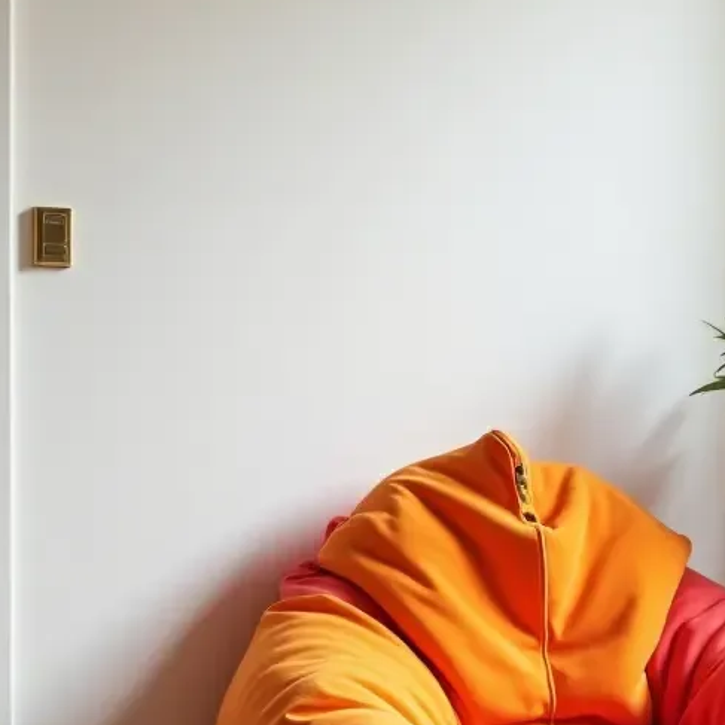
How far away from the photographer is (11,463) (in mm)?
3177

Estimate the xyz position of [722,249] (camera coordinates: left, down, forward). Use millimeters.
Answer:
(-788, -249, 3845)

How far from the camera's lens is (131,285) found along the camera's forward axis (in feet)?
10.8

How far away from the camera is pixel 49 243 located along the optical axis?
127 inches

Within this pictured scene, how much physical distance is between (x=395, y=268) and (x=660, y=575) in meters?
0.80

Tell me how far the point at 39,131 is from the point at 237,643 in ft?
3.32

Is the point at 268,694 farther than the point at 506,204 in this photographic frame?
No

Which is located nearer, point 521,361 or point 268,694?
point 268,694

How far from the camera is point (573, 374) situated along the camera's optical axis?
145 inches

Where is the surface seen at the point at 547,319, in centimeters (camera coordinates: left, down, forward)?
(-38, -9, 367)

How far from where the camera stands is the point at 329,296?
3.47 metres

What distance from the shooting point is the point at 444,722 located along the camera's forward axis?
315 centimetres

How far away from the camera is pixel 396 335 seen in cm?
352

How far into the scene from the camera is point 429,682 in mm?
3171

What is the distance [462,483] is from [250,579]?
44 centimetres

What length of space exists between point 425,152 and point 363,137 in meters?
0.13

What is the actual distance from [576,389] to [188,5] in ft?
3.62

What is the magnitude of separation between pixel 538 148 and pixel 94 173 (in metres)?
0.93

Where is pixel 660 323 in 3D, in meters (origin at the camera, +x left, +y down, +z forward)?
(-0.64, -0.08, 3.78)

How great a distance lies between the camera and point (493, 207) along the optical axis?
11.9 feet
